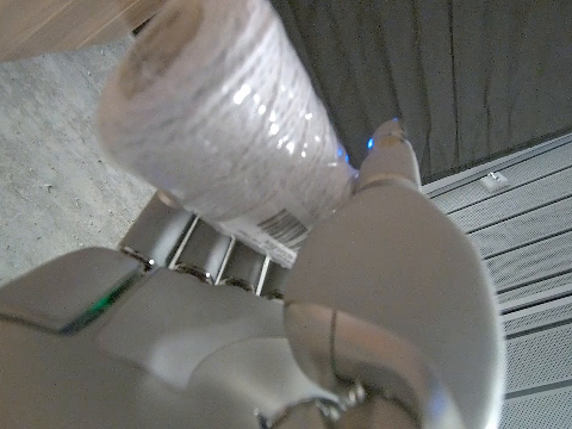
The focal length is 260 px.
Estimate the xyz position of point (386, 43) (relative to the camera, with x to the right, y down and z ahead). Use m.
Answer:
(0.284, -0.447, 0.762)

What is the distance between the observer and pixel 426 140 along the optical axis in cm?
94.8

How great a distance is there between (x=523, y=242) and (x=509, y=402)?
0.796m

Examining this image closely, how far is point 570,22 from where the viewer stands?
29.43 inches

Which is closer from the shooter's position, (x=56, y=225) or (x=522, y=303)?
(x=56, y=225)

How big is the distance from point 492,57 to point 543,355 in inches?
45.20

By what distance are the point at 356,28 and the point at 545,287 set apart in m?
1.429

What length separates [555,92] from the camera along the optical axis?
0.856 m

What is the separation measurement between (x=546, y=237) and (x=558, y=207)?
222mm

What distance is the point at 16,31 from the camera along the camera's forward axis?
0.976ft

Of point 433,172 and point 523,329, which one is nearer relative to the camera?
point 433,172

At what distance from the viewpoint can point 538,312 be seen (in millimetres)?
1230

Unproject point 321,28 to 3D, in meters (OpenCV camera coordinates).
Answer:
(0.094, -0.466, 0.727)

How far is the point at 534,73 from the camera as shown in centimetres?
82.4

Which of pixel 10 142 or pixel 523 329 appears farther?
pixel 523 329

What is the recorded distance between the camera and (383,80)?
0.823m

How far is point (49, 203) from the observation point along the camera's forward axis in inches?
13.62

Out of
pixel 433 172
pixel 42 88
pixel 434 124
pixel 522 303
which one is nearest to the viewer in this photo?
pixel 42 88

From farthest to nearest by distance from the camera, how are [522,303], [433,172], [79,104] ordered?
[522,303] > [433,172] > [79,104]

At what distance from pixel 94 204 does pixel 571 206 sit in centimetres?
217.3

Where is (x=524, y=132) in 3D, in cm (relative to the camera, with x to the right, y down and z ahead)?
(82.9, -26.1, 93.3)

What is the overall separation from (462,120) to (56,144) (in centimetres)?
108.9

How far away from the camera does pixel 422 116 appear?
89.5 cm
